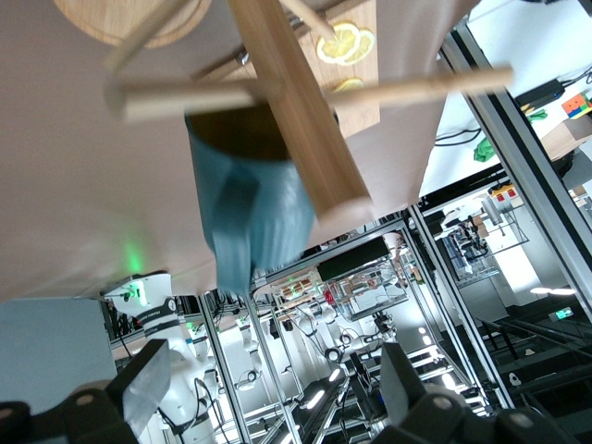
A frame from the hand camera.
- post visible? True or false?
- True
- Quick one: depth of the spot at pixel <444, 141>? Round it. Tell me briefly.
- Close to 103 centimeters.
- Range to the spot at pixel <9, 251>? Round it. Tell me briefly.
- Looks like 68 centimeters.
